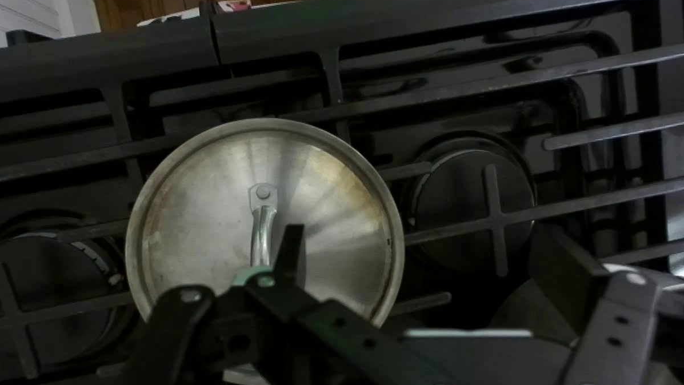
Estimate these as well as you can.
The camera depth at the pot @ [523, 314] is 31.3 centimeters.
The z-distance from the camera to pixel [293, 33] is 28.4 centimeters.
From the viewpoint of this photo, pixel [555, 48] is 34.8 centimeters away.
As the crow flies, pixel [40, 282] to the pot @ [523, 314] is 36.9 centimeters.
Looking through the camera, pixel [260, 340] is about 11.6 centimeters away.
The camera sees pixel [6, 217] at a depth of 33.8 centimeters.
The camera sees pixel [54, 288] at a depth of 32.6 centimeters.
Pixel [40, 282] is at a depth of 32.4 centimeters.
